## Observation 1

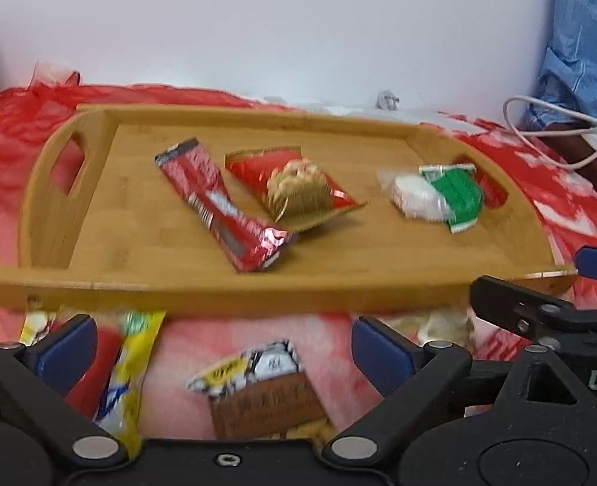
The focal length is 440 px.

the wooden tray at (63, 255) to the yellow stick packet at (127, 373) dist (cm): 9.3
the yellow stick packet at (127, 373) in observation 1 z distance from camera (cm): 16.6
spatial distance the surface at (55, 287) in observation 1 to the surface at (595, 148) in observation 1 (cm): 70.2
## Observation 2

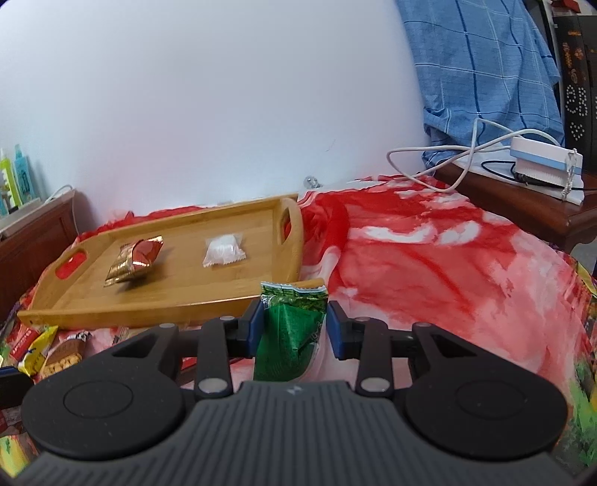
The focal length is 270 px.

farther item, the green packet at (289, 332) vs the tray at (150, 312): tray
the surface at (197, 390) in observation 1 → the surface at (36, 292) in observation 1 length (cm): 9.1
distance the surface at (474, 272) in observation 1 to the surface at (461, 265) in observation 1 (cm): 3.6
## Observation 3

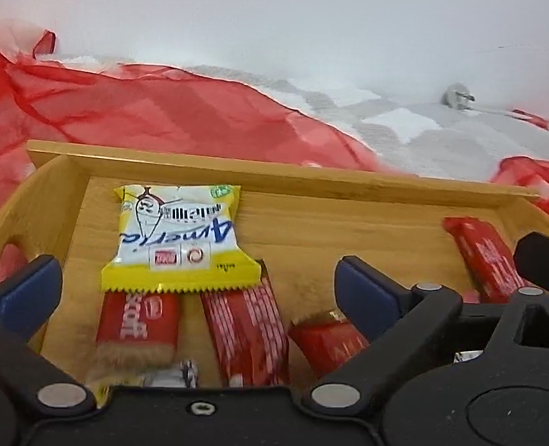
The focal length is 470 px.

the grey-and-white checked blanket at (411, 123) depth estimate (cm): 44.1
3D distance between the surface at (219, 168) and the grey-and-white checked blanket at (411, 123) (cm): 24.0
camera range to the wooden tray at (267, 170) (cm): 29.1
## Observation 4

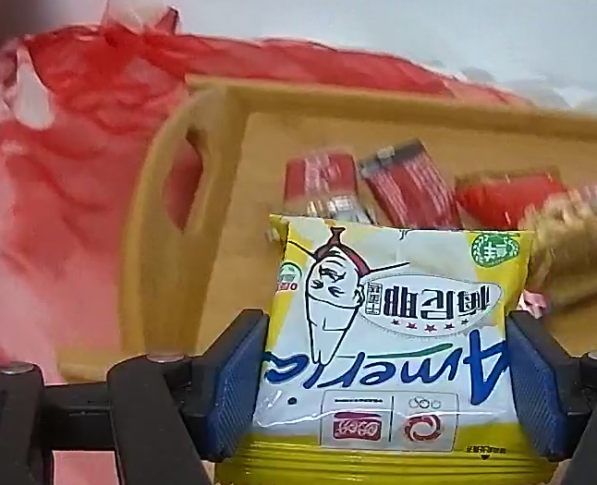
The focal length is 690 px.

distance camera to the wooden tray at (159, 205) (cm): 28.7
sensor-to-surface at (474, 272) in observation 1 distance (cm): 24.9
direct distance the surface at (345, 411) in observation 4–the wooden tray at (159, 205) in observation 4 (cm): 17.3
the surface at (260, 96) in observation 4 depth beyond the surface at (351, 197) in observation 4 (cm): 10.6
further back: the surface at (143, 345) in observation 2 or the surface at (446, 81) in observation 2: surface at (446, 81) in observation 2
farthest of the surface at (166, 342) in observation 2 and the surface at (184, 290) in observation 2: surface at (184, 290) in observation 2
